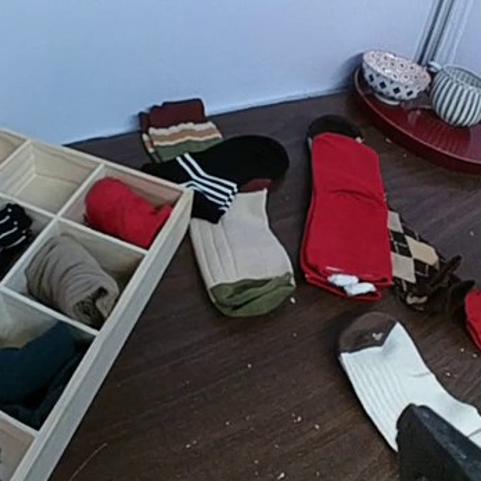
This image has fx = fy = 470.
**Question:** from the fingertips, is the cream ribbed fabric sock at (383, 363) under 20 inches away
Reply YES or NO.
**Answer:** YES

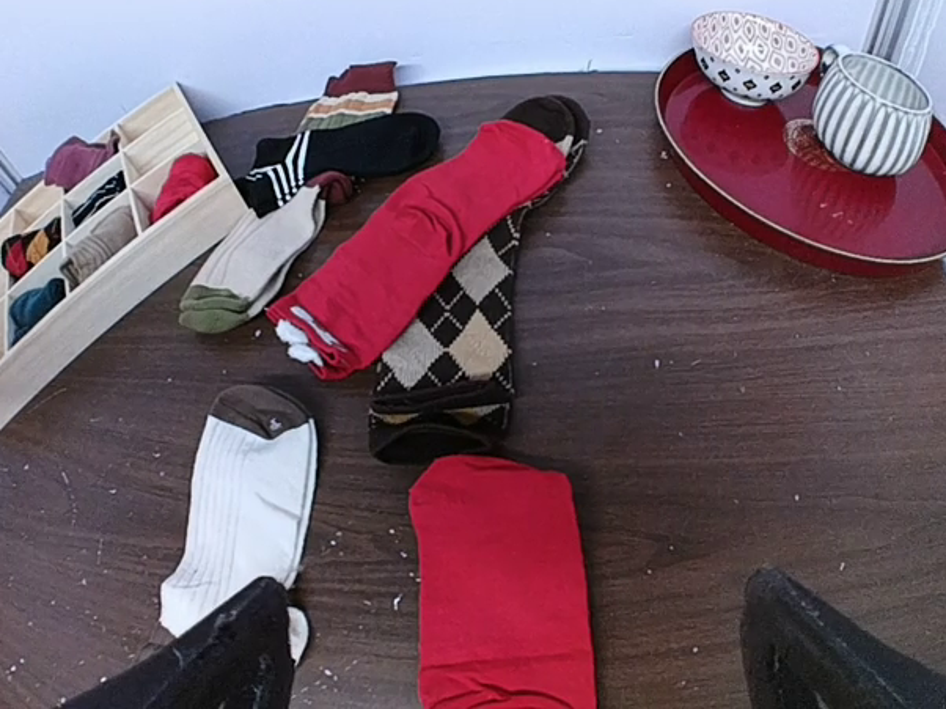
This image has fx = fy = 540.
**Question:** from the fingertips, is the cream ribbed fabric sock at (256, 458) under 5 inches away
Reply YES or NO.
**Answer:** NO

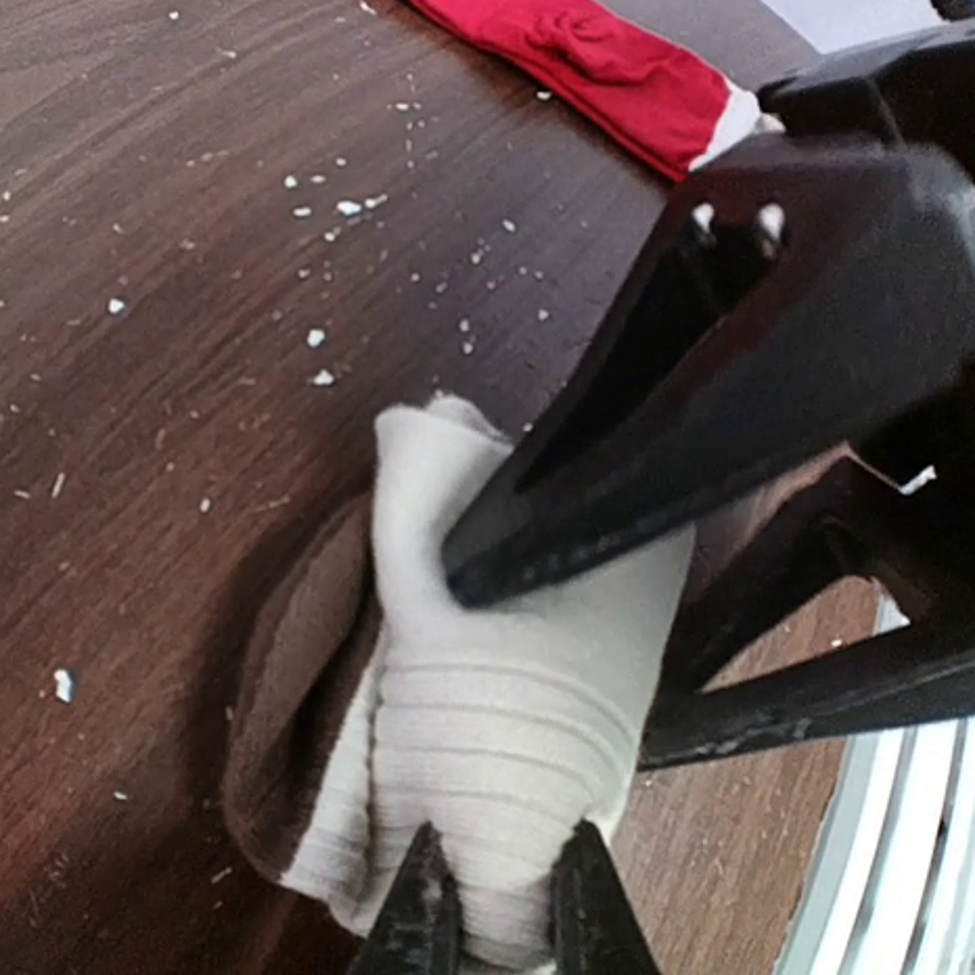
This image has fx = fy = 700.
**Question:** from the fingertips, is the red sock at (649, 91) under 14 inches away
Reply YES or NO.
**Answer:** YES

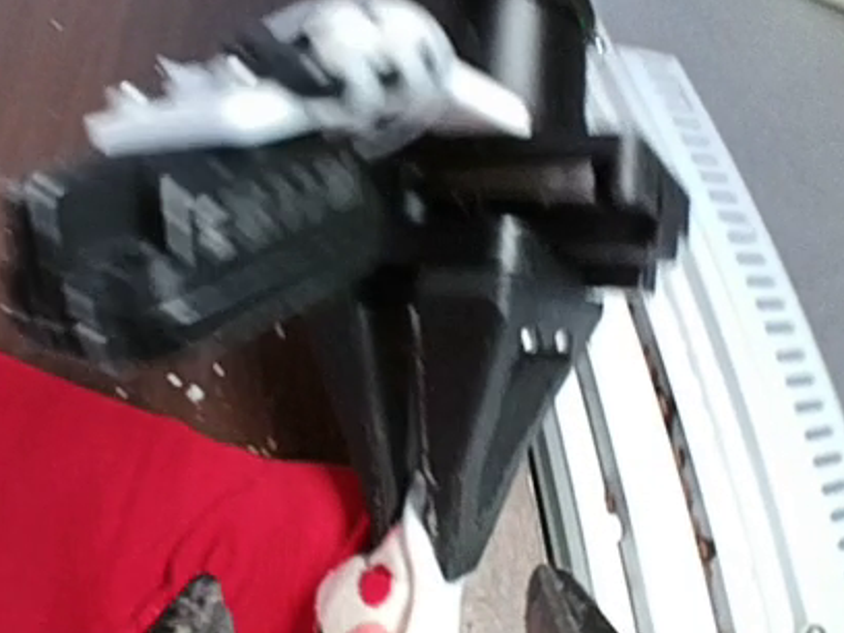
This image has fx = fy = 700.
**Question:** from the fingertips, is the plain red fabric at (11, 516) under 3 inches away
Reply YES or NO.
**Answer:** NO

